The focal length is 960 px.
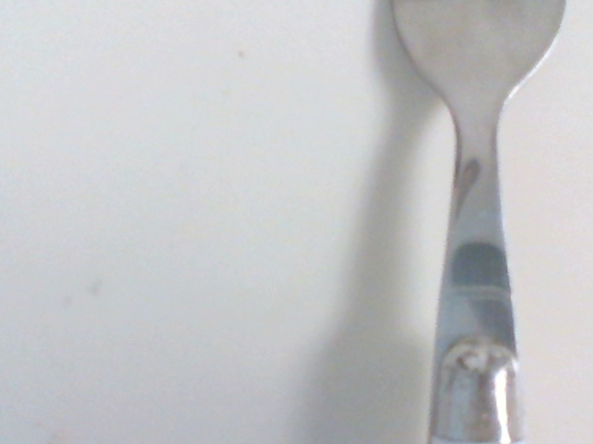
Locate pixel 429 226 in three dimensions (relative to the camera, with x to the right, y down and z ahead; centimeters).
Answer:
(2.3, 0.1, 16.5)

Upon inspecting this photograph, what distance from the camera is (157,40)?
0.539 ft

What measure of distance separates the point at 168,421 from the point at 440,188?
2.41 inches

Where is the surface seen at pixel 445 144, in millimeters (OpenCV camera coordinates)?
(25, -13, 165)

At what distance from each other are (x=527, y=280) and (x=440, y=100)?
3.4 centimetres

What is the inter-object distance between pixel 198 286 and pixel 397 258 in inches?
1.36

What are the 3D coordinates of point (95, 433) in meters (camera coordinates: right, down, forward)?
(-0.034, 0.036, 0.163)

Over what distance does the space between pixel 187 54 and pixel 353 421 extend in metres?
0.069

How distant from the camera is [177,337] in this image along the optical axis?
0.163 m

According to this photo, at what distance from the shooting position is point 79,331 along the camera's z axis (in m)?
0.163

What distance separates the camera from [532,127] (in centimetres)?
16.6

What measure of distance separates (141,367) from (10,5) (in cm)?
6.5

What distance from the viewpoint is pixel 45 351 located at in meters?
0.163

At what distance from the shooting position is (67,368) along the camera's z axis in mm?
163

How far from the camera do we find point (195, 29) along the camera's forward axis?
0.539 ft

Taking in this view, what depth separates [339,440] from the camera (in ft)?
0.538

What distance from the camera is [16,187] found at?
0.536 ft

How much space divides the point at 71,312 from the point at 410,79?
0.230 feet
